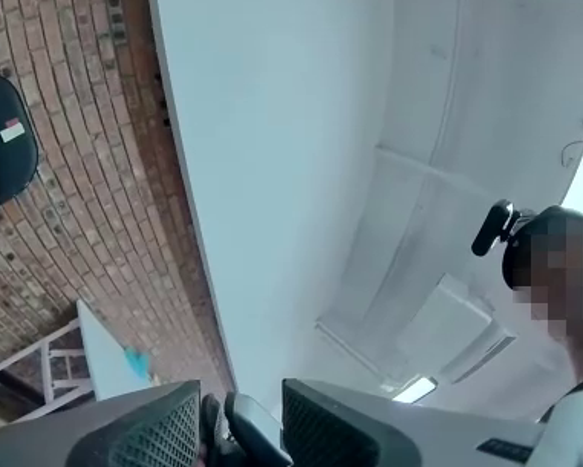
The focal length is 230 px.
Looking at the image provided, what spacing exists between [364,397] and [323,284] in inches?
93.67

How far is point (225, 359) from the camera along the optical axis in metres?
1.99

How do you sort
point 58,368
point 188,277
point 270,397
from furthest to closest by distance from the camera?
1. point 270,397
2. point 188,277
3. point 58,368

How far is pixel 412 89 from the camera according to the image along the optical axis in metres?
1.52

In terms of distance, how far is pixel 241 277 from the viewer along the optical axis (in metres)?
1.38

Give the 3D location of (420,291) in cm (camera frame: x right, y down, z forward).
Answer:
(124.7, 51.8, 211.2)

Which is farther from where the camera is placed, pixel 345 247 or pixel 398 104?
pixel 345 247

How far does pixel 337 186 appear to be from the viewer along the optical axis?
5.619ft

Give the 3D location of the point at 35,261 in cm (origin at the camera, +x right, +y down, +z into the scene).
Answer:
(-99.1, 7.0, 56.6)

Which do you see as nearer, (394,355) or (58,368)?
(58,368)

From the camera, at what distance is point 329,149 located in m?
1.46

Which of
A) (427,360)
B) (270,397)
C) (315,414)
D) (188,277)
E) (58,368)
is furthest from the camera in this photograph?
(270,397)

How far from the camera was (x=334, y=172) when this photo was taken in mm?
1603

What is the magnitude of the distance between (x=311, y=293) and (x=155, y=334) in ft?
4.96

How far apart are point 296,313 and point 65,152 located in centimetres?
219.8

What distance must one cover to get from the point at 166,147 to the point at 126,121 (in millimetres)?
196

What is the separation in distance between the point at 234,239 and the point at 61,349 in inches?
39.12

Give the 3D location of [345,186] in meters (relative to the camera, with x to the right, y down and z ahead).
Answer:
(0.407, -0.360, 1.787)

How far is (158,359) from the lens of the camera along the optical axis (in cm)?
130.3

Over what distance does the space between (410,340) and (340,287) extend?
3.497ft

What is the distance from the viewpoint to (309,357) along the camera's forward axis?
11.475ft

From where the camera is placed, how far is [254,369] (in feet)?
7.50

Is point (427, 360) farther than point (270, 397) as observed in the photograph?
No
